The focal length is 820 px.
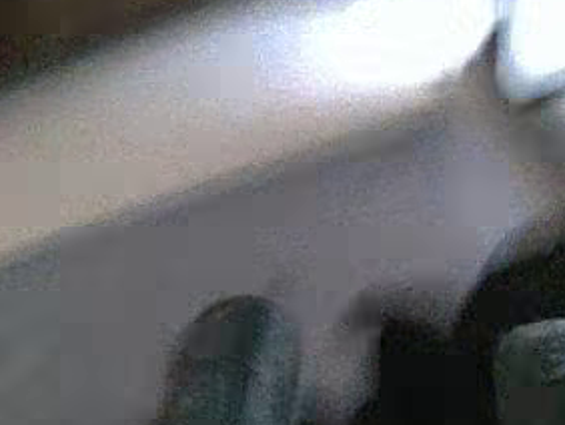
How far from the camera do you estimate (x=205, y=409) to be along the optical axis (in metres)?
0.073

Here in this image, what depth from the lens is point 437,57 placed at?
45.57 inches

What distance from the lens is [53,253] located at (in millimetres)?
697

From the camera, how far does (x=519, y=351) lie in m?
0.094
